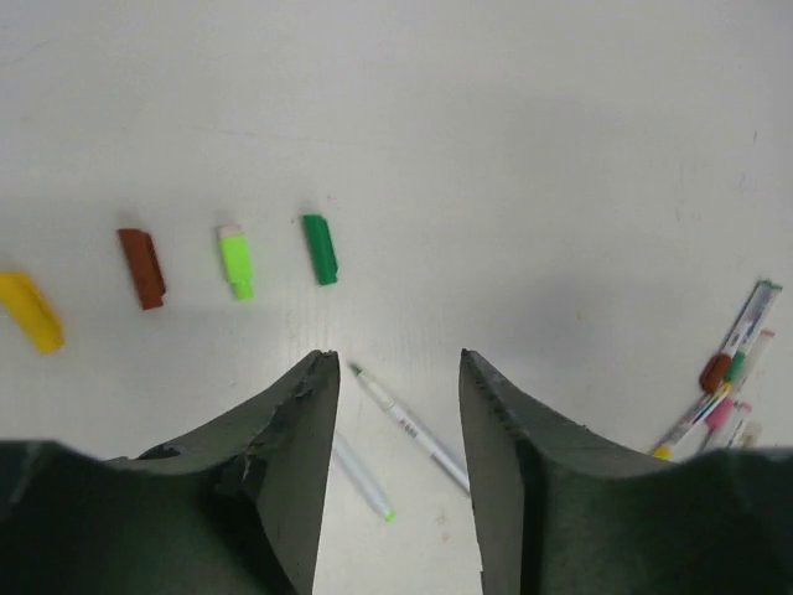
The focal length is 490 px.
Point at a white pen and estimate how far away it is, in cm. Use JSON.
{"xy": [394, 409], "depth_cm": 30.6}
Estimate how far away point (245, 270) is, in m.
0.261
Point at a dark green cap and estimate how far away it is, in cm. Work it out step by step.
Location: (317, 232)
Opposite edges: (313, 214), (330, 283)
Apparent size = sqrt((330 - 313)**2 + (283 - 214)**2) = 71 px
Physical size ~ 4.0 cm
Distance = focal length * physical size / apparent size = 490 * 4.0 / 71 = 27.6 cm
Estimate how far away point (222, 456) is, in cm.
6.9
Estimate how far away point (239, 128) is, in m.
0.272
